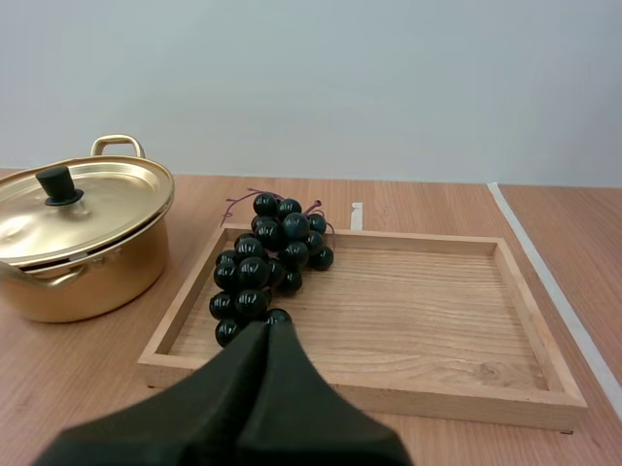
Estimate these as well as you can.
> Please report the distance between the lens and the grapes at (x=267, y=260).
I'd say 27.3 cm.
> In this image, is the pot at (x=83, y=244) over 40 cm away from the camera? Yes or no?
no
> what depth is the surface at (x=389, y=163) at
Estimated at 46.2 cm.
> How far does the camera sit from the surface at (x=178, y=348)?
Estimated at 26.0 cm.
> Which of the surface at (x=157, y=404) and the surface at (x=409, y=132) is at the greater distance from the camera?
The surface at (x=409, y=132) is the more distant one.
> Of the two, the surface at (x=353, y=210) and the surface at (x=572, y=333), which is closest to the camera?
Closer: the surface at (x=572, y=333)
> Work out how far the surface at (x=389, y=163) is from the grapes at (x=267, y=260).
Roughly 25.1 cm in a straight line.
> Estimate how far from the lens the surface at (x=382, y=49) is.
Its depth is about 38.8 cm.
